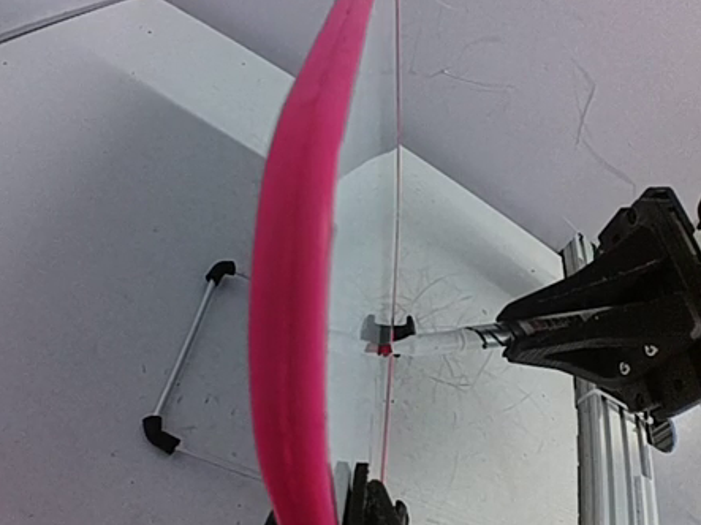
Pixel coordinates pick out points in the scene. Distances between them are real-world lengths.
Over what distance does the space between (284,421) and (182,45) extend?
0.667 m

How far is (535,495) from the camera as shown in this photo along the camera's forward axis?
412 mm

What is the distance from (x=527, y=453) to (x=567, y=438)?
2.71 inches

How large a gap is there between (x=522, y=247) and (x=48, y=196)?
1.892 feet

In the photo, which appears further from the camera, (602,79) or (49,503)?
(602,79)

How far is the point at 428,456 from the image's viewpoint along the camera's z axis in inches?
15.35

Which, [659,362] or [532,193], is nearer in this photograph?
[659,362]

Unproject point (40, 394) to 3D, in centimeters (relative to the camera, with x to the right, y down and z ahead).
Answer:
(-17.9, 7.9, 27.1)

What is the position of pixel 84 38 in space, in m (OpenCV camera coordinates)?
(-0.302, -0.250, 0.523)

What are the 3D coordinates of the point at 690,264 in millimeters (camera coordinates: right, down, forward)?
(155, 3, 213)

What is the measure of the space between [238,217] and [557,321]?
314mm

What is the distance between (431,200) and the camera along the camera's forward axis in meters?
0.660

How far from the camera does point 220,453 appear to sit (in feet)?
1.020

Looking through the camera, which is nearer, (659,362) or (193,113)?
(659,362)

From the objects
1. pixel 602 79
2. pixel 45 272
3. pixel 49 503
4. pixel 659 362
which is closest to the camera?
pixel 659 362

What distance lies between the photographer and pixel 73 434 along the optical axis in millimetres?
268

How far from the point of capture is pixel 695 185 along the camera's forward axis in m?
0.676

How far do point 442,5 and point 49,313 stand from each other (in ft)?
1.911

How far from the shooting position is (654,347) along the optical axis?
0.205 m

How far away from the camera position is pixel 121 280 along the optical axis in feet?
1.162

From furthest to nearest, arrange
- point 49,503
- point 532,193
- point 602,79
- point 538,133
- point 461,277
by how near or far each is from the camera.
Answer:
point 532,193
point 538,133
point 602,79
point 461,277
point 49,503

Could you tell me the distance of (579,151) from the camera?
69.7cm

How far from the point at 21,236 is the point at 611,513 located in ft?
1.778
